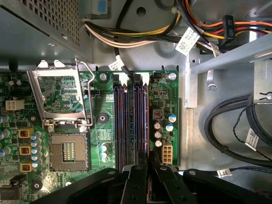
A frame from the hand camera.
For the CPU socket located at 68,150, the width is 40 mm.
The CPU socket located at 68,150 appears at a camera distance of 181 mm.
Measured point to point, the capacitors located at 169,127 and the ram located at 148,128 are 22 mm apart.
